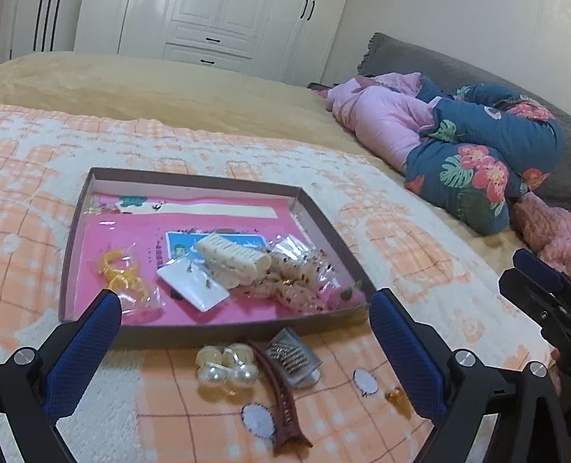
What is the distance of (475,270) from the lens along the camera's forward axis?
52.7 centimetres

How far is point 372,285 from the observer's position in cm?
32.9

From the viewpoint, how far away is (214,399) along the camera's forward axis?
20.0 cm

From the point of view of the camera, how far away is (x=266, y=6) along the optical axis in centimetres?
216.7

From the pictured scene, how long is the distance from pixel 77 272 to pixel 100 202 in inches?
4.77

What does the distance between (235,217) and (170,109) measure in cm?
45.7

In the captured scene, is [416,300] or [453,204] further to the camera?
[453,204]

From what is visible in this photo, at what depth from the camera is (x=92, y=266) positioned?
24.9 centimetres

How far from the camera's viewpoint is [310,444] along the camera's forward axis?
188 mm

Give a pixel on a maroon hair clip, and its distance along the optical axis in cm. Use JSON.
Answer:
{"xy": [280, 405], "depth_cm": 20.5}

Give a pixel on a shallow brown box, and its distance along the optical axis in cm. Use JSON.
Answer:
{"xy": [194, 330], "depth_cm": 21.2}

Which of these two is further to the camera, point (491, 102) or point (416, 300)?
point (491, 102)

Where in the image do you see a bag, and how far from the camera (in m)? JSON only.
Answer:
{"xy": [122, 273], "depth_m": 0.243}

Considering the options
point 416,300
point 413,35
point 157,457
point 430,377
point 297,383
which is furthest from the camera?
point 413,35

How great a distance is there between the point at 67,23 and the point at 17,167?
289.2cm

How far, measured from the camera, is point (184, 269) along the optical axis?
11.15 inches

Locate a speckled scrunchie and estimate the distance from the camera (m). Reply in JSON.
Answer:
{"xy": [293, 278], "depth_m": 0.314}

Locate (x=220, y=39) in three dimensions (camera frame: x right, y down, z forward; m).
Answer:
(-0.519, -1.656, 2.220)

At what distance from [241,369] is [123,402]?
90 mm

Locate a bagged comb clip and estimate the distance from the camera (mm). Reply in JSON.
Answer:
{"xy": [293, 358], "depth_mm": 233}

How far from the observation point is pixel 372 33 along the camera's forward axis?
7.149 feet

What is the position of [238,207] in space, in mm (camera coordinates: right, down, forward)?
(-66, -33, 421)

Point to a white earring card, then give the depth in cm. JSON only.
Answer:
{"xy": [194, 291], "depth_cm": 26.5}
